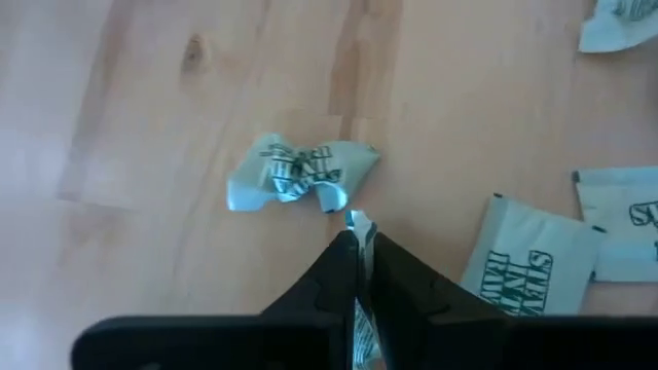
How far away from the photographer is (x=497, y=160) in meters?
0.112

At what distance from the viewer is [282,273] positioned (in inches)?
4.58

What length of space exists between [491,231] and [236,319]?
0.311 ft

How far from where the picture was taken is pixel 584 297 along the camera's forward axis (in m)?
0.100

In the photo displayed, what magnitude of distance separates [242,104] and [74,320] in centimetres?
10.4

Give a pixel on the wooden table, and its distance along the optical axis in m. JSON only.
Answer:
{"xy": [135, 114], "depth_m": 0.137}

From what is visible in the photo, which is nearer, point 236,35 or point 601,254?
point 601,254

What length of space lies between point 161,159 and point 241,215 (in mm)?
41

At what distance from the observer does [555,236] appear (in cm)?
10.3

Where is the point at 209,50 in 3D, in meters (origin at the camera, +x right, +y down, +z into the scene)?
(-0.051, -0.057, 0.137)

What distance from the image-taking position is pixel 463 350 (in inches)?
1.73

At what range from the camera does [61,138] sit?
0.462ft

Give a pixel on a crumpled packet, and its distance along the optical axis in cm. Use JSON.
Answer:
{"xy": [299, 174], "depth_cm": 11.0}

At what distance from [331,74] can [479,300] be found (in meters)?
0.095

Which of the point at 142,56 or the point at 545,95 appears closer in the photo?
the point at 545,95

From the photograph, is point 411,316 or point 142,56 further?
point 142,56

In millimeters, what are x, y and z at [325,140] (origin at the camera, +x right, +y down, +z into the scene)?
(-2, -18, 122)

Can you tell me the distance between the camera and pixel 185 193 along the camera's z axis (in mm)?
127

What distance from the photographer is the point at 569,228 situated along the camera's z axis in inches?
4.07
